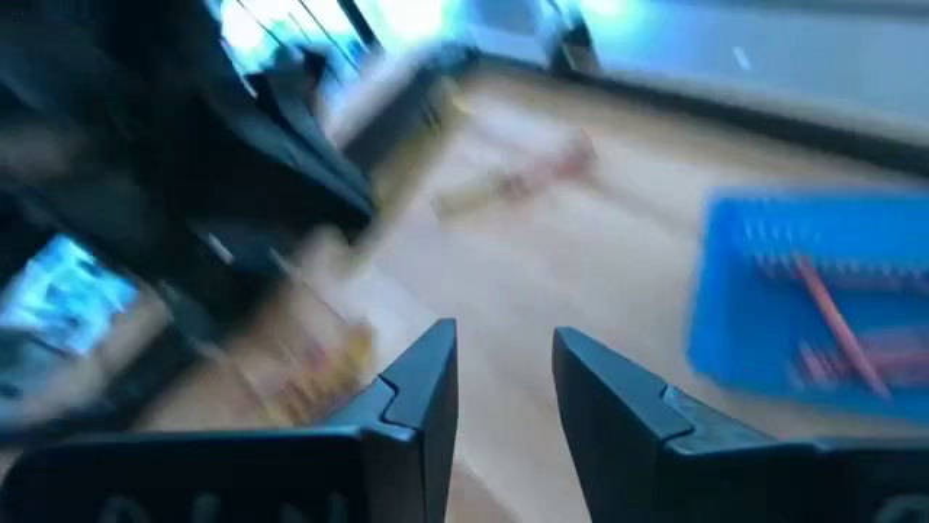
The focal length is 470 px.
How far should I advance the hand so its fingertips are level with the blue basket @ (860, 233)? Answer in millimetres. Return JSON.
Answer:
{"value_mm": 157}
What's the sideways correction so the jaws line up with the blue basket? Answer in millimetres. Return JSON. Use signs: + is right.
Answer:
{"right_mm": 208}
